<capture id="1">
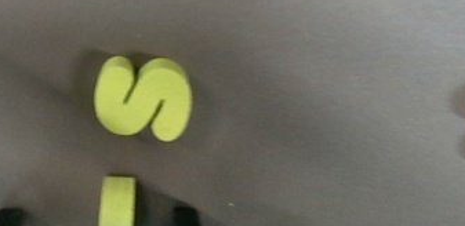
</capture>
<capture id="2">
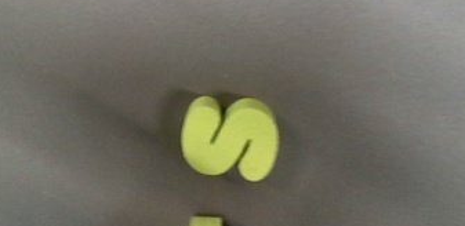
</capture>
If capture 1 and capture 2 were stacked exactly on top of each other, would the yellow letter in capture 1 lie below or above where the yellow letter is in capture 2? above
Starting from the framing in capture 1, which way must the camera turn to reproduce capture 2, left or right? left
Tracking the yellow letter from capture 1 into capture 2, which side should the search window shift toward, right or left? right
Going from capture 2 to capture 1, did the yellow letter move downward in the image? no
